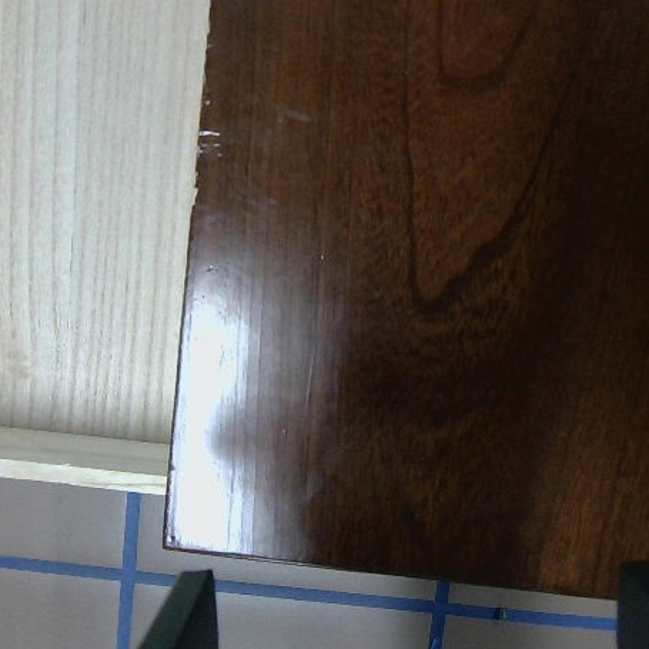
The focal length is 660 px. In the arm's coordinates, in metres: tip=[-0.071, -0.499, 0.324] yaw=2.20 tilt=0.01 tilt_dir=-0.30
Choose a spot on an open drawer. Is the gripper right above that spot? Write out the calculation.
Open drawer: at (86, 228)
Where the gripper would land: (392, 450)
Gap right in the image ≈ -0.179 m
Gap up in the image ≈ 0.102 m
Image right, in the arm's axes = (cos(yaw), sin(yaw)) = (cos(2.20), sin(2.20)) = (-0.589, 0.808)
Image up, in the arm's axes = (-sin(yaw), cos(yaw)) = (-0.808, -0.589)
Move = gap right * image right + gap up * image up = -0.179 * (-0.589, 0.808) + 0.102 * (-0.808, -0.589) = (0.023, -0.205) m
Goal = tip + move = (-0.071, -0.499) + (0.023, -0.205) = (-0.048, -0.704) m
Length of the move = sqrt(0.023^2 + (-0.205)^2) = 0.206 m
Lined up (within 0.02 m)? 0.206 >= 0.02, so no
